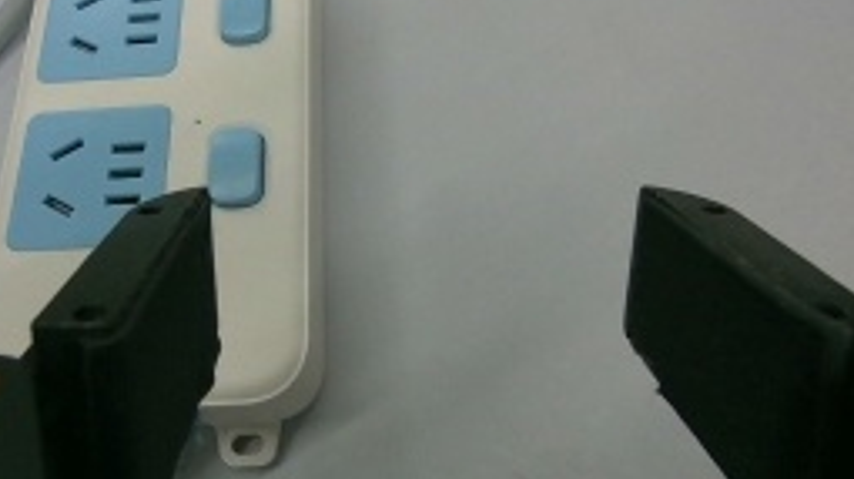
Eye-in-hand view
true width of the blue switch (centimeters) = 1.2
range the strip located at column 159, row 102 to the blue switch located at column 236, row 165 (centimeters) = 2.6
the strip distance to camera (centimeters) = 16.7
